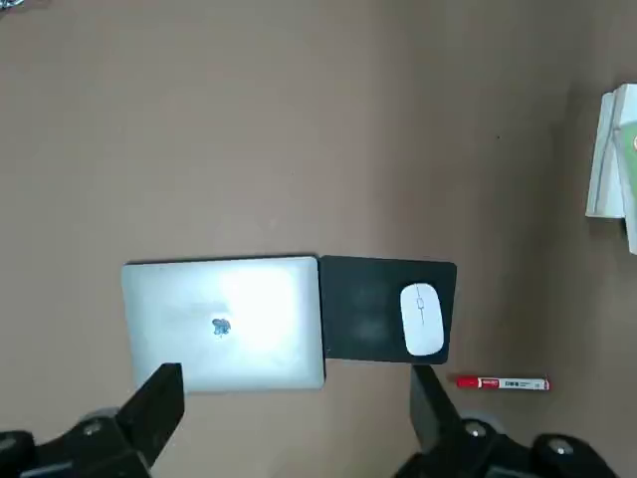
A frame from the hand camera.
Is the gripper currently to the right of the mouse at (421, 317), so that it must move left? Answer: no
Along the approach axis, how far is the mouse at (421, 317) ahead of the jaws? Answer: about 0.405 m
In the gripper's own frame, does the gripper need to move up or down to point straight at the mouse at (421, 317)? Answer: down
